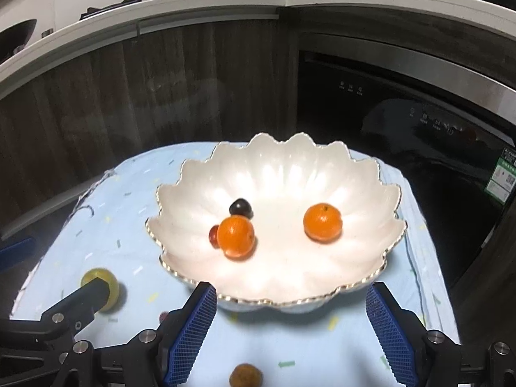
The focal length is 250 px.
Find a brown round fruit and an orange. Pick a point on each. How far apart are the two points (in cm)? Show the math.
Brown round fruit: pixel (245, 380), depth ~ 16.6 cm
Orange: pixel (323, 220), depth ~ 28.0 cm
Gap across the image ~ 14.3 cm
Depth gap = 28.0 - 16.6 = 11.4 cm
Total distance = sqrt(gap across the image**2 + depth gap**2) = sqrt(14.3**2 + 11.4**2) = 18.3 cm
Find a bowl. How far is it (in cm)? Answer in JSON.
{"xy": [291, 272], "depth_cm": 26.4}
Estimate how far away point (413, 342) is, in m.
0.07
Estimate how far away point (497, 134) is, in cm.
27.0
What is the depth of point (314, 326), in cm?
22.3
